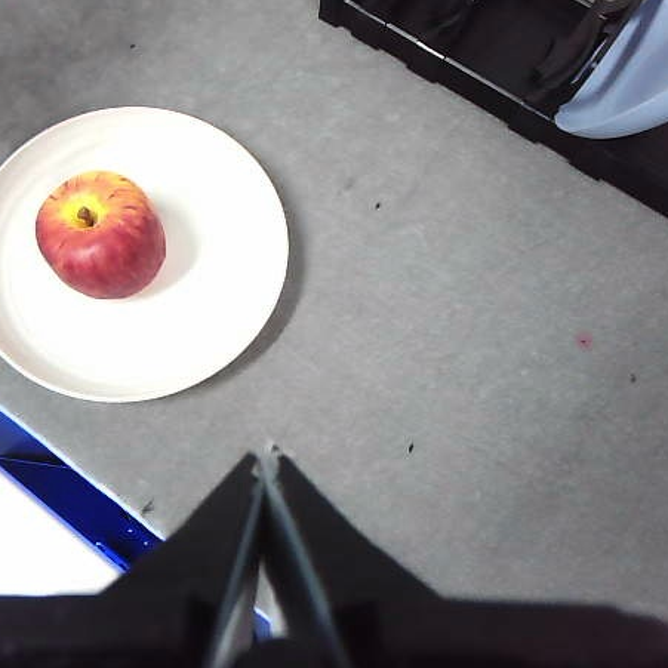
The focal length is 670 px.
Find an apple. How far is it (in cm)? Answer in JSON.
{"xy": [98, 234], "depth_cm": 37.0}
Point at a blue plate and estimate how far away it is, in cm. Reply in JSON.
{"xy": [661, 67], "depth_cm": 36.1}
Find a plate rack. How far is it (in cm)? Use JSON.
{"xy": [485, 52], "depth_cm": 49.1}
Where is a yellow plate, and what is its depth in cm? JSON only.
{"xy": [209, 302], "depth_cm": 43.0}
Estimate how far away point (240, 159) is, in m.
0.443
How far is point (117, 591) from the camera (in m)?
0.076
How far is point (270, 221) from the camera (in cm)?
43.4
